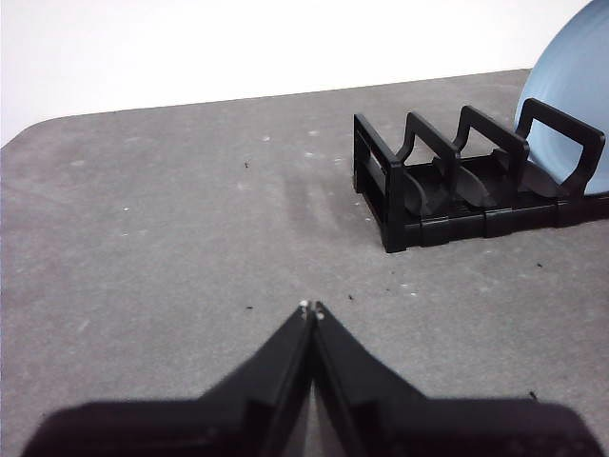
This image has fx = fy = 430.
| far object the spot at (339,344) vs the spot at (38,176) | the spot at (38,176) |
| range delta the spot at (295,217) minus the spot at (428,275) | 0.081 meters |
| the spot at (526,362) range from camera | 0.257 meters |
